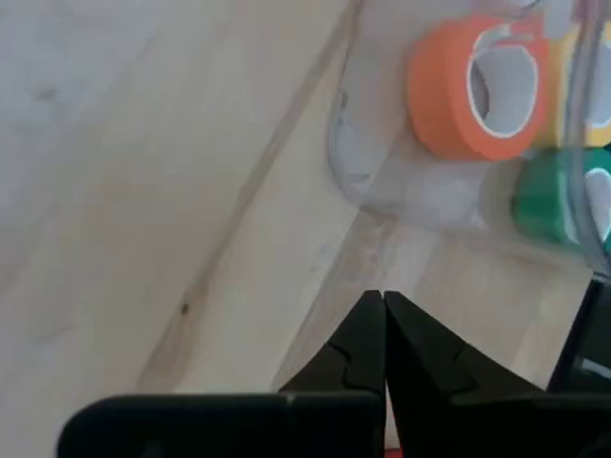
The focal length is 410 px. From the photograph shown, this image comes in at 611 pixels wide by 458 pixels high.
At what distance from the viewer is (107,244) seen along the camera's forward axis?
0.135 metres

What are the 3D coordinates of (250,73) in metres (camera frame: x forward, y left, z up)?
(0.148, 0.019, 0.055)

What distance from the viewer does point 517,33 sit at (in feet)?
0.548

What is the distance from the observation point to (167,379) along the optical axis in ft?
0.486

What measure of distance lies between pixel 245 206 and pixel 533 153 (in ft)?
0.489

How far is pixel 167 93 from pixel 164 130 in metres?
0.012

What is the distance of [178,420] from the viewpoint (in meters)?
0.037

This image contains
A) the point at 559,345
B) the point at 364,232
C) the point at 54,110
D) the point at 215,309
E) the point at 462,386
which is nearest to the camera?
the point at 462,386

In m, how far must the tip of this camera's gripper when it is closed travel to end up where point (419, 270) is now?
0.091

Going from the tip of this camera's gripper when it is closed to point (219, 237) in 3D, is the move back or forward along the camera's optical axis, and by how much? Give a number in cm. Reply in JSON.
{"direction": "forward", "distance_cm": 4.2}

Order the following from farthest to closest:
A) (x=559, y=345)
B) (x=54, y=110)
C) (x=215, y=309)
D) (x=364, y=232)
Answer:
(x=559, y=345)
(x=364, y=232)
(x=215, y=309)
(x=54, y=110)

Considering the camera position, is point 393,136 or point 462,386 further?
point 393,136

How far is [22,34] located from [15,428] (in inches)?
4.51

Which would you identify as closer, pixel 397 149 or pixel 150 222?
pixel 150 222

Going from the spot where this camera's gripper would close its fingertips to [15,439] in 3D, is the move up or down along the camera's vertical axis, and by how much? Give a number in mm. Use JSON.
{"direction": "down", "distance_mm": 44}

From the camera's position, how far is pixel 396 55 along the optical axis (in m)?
0.173

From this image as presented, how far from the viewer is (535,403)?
0.035 meters

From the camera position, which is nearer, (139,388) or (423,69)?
(139,388)

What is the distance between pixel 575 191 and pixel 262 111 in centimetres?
15.3

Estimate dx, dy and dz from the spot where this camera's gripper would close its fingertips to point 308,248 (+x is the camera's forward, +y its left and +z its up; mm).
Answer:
(58, 18, 12)

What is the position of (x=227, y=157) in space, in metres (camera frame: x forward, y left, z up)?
(0.148, 0.027, 0.025)

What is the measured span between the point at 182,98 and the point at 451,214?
130mm

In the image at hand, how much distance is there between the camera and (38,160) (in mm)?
125

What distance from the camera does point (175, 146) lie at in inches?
5.53

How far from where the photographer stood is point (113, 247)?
0.136 meters

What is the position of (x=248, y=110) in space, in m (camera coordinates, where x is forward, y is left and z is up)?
(0.149, 0.020, 0.042)

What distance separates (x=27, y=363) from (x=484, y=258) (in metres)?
0.197
